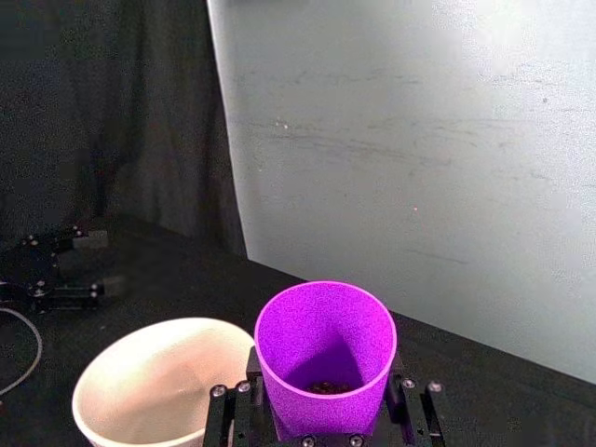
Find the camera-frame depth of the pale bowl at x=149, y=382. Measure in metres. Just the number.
0.321
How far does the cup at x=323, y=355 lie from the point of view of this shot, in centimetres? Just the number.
16.6
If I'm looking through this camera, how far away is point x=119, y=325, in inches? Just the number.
18.3
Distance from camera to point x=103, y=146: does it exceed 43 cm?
yes
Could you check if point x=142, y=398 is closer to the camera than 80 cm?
yes
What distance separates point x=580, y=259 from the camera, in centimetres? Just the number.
58.4
